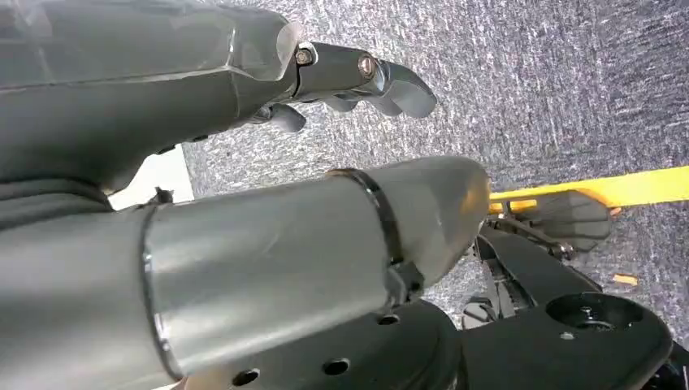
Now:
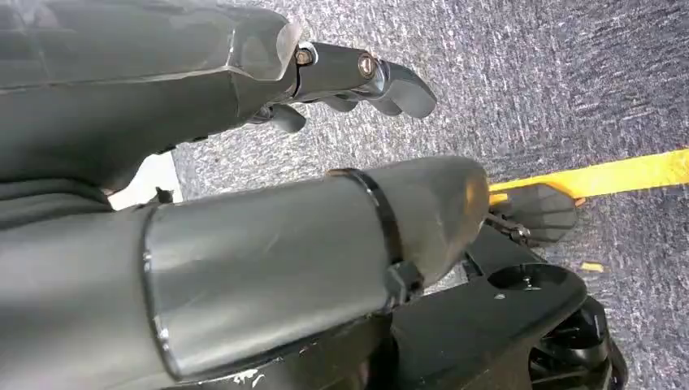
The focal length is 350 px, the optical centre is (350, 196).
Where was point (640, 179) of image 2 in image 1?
[684, 190]
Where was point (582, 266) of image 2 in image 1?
[614, 278]
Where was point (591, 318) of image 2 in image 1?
[679, 368]
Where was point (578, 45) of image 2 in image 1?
[623, 45]
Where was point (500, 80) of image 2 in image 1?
[533, 80]
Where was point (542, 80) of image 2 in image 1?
[580, 81]
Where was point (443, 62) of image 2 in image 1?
[471, 59]
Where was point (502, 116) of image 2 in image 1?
[534, 118]
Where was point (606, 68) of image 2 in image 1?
[652, 70]
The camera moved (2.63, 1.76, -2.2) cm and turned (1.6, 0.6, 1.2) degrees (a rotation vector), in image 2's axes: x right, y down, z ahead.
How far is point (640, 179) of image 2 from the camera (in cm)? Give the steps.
Match in image 1: (684, 190)
Lens distortion: small
With the camera's turn undone = (684, 190) rotated by (-1.6, -0.6, -1.2) degrees = (677, 193)
Shift in x = 677 - 640 = 37 px
Pixels from centre = 677 - 350 = 327 px
Depth = (focal length * move right - pixels from centre * move ahead) / shift = (350 * 2.63 - 327 * (-2.2)) / 37 = (920.5 - (-719.4)) / 37 = 1639.9 / 37 = 44.3 cm
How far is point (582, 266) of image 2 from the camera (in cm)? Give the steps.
Match in image 1: (614, 278)
Lens distortion: small
With the camera's turn undone = (614, 278) rotated by (-1.6, -0.6, -1.2) degrees = (612, 282)
Shift in x = 612 - 582 = 30 px
Pixels from centre = 612 - 350 = 262 px
Depth = (focal length * move right - pixels from centre * move ahead) / shift = (350 * 2.63 - 262 * (-2.2)) / 30 = (920.5 - (-576.4)) / 30 = 1496.9 / 30 = 49.9 cm
